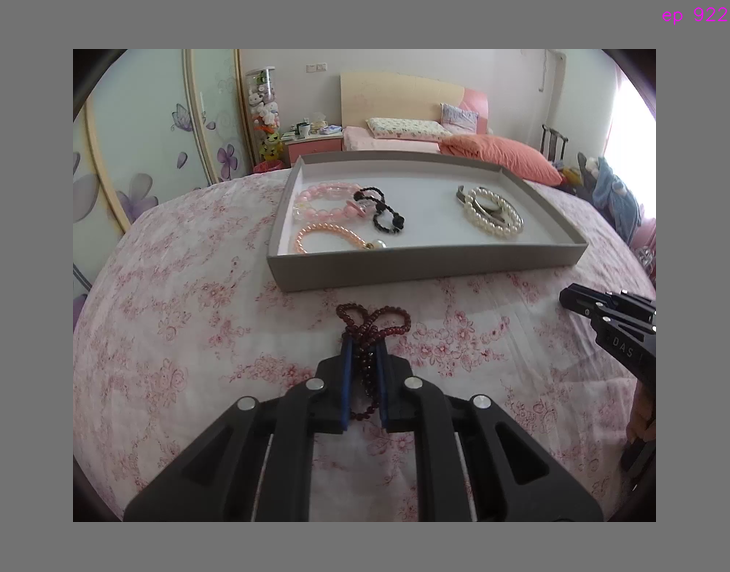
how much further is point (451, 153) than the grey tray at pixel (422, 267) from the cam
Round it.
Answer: Around 102 centimetres.
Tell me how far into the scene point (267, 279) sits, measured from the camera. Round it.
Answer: Around 16 centimetres.
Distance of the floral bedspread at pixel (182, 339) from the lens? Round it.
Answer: Around 12 centimetres.
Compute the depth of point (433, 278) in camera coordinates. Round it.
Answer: Around 16 centimetres.
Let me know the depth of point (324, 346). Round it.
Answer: Around 13 centimetres.
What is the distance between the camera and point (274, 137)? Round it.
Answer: Around 148 centimetres.
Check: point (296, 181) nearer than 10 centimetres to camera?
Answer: No.
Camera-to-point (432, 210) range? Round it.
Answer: Around 22 centimetres.
